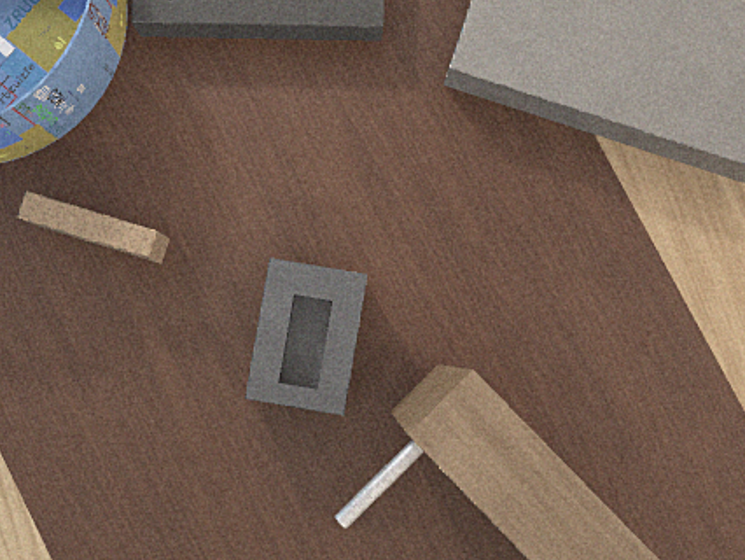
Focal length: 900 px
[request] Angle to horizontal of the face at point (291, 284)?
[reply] 1 deg
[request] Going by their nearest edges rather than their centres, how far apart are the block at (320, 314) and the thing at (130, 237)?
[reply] 62 mm
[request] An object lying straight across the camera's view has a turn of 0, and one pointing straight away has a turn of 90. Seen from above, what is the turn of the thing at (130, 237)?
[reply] 17 deg
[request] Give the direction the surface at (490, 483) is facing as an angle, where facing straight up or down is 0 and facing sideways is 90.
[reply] 0 deg
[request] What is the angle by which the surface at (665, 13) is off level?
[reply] 0 deg
